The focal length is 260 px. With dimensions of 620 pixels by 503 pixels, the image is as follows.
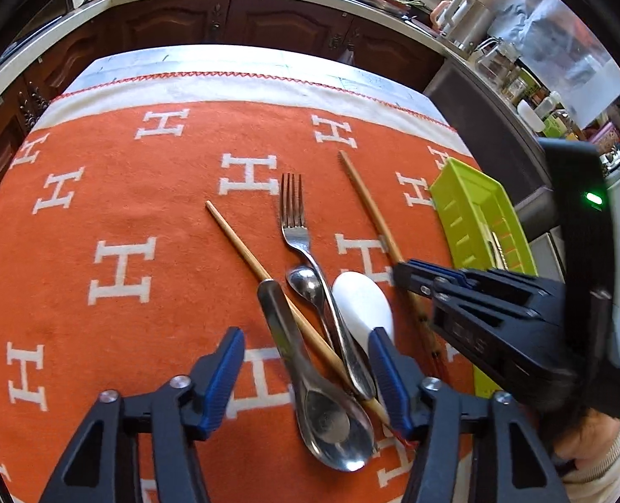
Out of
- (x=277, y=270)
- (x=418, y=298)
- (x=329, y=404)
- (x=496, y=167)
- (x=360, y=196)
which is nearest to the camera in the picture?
(x=329, y=404)

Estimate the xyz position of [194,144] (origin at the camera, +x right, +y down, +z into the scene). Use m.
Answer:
(-0.098, -0.094, 0.192)

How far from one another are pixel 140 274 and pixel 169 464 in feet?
0.422

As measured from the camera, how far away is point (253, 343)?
14.2 centimetres

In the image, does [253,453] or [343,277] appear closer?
[253,453]

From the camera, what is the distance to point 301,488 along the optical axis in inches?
4.20

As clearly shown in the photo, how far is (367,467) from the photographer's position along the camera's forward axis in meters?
0.123

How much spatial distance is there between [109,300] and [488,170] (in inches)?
33.67

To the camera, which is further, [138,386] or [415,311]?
[415,311]

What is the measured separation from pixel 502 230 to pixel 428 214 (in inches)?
4.95

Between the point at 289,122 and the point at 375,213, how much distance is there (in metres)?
0.128

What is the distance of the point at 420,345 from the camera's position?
17.7 cm

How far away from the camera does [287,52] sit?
13.57 inches

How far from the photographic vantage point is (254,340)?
0.468ft

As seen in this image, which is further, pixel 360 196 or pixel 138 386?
pixel 360 196

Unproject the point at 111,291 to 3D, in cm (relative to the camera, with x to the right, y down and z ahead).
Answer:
(-12.4, 2.3, 12.4)

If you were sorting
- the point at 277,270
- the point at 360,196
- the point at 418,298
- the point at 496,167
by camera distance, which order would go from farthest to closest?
the point at 496,167 → the point at 360,196 → the point at 418,298 → the point at 277,270

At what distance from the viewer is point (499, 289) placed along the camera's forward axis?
0.135 meters

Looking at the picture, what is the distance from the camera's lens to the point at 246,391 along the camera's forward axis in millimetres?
128

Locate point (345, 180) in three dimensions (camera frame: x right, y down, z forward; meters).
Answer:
(0.032, -0.064, 0.225)

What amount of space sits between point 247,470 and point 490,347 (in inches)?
5.58

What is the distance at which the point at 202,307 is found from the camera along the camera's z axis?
14.1 cm

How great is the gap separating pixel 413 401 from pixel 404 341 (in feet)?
0.379
